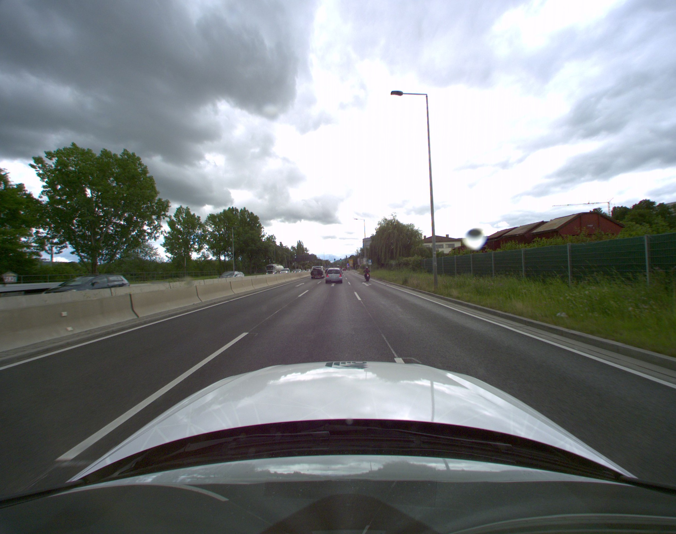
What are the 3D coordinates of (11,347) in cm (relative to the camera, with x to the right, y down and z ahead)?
(-613, 150, 468)

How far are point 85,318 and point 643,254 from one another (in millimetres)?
15435

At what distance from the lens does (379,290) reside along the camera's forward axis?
1742cm

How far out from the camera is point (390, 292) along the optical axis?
50.8ft

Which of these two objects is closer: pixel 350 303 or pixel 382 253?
pixel 350 303

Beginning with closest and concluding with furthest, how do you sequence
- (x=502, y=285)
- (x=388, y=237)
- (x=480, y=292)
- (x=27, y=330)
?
(x=27, y=330) → (x=502, y=285) → (x=480, y=292) → (x=388, y=237)

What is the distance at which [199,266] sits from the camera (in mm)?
63294

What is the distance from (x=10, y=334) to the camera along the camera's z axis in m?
4.78

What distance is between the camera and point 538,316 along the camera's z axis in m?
6.54

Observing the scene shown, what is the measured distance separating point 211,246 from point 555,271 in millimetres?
64920

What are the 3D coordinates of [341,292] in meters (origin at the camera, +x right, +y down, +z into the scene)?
(-0.06, 1.75, 16.63)

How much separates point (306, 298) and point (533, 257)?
1104 cm

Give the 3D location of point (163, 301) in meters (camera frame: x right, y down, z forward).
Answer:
(-6.38, 1.26, 9.03)

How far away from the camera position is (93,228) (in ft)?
103

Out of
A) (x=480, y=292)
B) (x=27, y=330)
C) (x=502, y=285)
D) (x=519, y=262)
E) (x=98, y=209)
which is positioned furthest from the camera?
(x=98, y=209)

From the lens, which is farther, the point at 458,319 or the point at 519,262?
the point at 519,262

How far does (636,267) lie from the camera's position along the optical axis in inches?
300

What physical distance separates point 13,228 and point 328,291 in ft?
95.9

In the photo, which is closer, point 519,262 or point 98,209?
point 519,262

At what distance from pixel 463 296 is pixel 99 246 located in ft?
134

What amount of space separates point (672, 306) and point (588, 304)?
1.43 m

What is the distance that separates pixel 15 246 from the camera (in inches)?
868

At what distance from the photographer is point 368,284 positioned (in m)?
24.8
